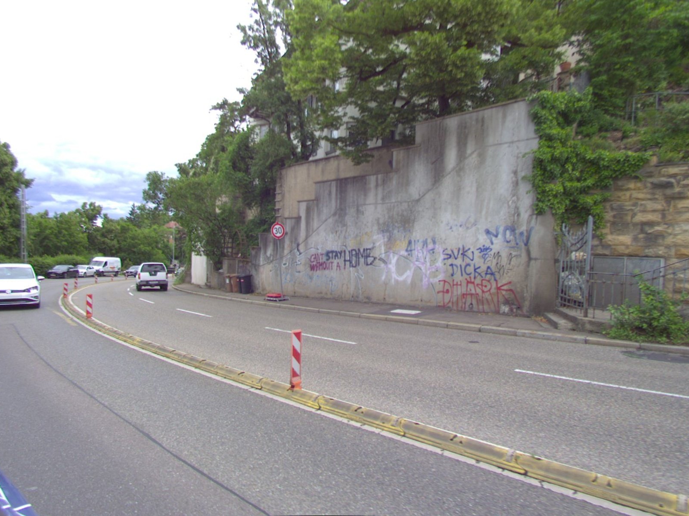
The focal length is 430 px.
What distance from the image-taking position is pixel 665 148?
34.5 feet

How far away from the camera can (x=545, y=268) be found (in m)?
10.4

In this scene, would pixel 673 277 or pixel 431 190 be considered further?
pixel 431 190

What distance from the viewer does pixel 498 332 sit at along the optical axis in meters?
9.62

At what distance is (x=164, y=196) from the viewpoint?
82.8 ft

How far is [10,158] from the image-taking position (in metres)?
41.5

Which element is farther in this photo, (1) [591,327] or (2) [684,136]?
(2) [684,136]

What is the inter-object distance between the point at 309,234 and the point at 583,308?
10.2m

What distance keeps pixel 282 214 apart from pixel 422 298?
11.0m

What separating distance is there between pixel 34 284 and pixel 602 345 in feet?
59.8

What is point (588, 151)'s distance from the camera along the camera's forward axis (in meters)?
10.8

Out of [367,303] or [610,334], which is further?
[367,303]

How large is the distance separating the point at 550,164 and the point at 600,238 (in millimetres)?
2183

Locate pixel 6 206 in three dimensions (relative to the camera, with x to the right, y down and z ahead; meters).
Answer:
(-32.98, -4.88, 40.58)

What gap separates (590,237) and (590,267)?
1.99 feet

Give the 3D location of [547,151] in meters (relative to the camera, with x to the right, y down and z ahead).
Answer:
(4.66, -2.39, 10.04)

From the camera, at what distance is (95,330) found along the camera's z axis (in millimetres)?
9933

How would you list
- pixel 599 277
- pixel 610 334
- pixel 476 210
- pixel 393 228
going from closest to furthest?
pixel 610 334 → pixel 599 277 → pixel 476 210 → pixel 393 228

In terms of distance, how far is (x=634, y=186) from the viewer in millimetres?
10270

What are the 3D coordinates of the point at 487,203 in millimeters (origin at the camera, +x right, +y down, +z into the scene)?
(3727, -1386, 11390)

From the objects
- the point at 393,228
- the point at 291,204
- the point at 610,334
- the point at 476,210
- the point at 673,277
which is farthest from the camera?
the point at 291,204

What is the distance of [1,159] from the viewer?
40192 millimetres

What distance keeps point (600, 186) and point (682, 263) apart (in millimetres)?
2377
